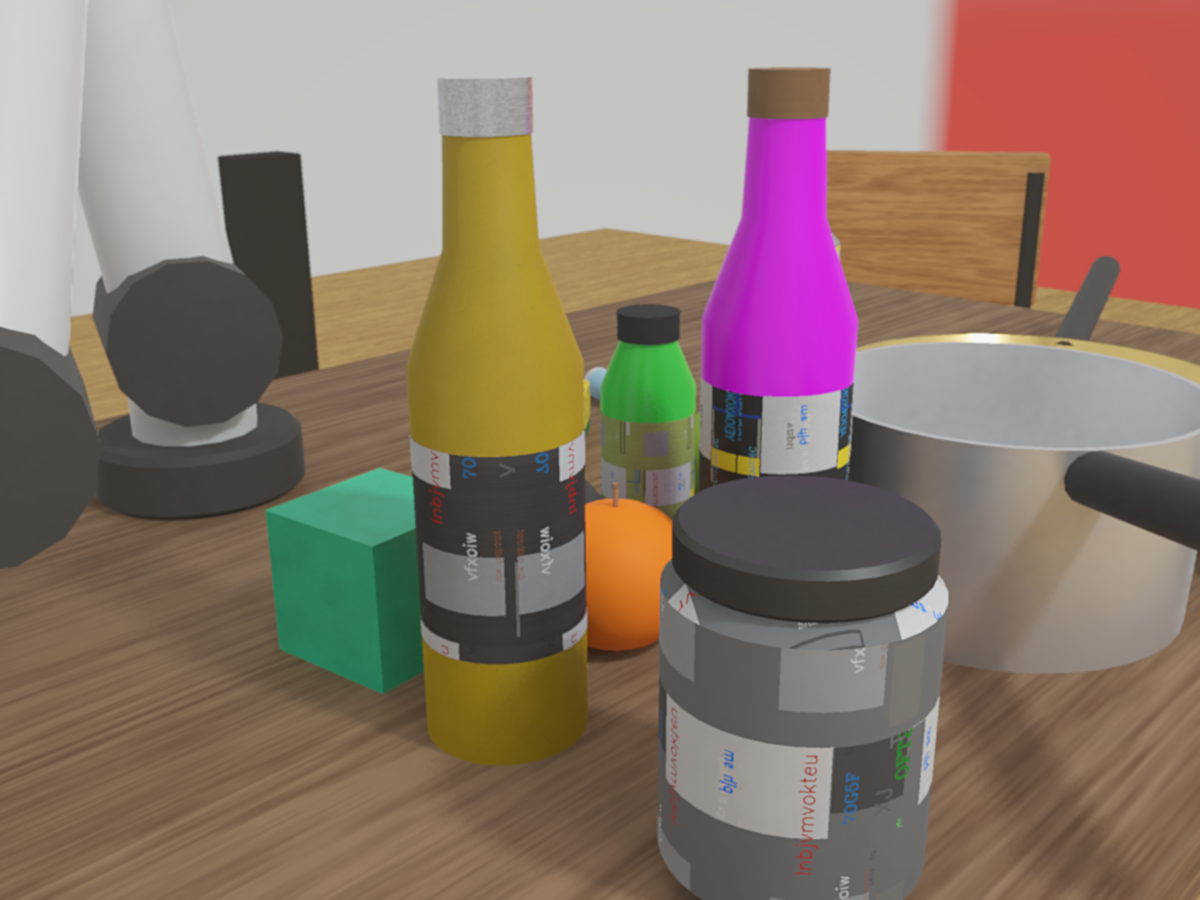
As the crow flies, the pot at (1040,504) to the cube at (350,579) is 26.5 cm.
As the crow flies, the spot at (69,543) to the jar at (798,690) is 44.3 cm.
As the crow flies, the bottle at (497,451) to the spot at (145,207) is 32.0 cm.
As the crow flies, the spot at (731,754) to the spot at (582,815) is 9.0 cm.
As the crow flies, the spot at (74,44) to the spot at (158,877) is 34.5 cm.
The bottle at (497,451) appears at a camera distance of 39.5 cm.
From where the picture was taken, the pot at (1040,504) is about 46.7 cm away.
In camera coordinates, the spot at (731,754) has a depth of 33.4 cm.
